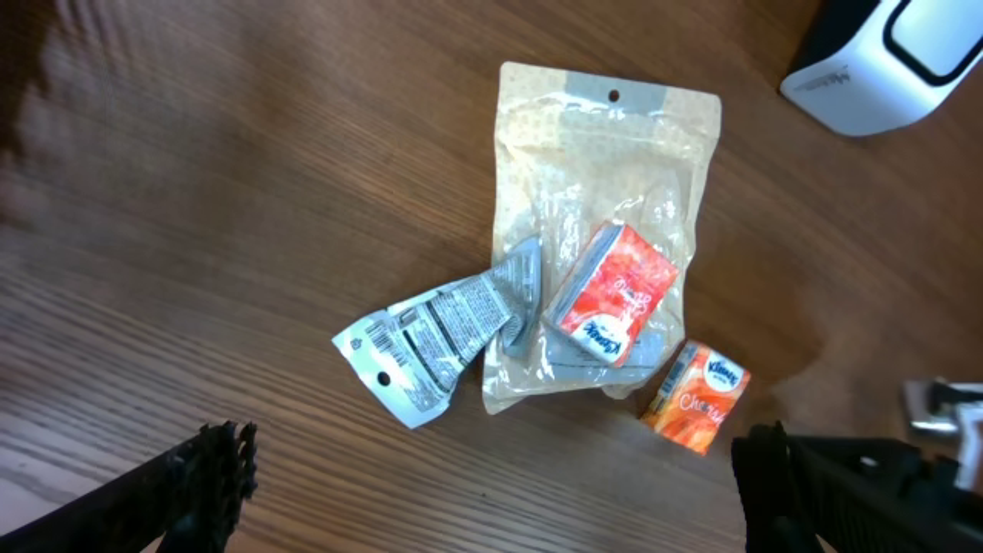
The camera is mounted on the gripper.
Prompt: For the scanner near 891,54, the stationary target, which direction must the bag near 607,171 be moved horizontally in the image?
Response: Right

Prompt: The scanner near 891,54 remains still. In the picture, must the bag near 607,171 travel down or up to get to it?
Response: Up

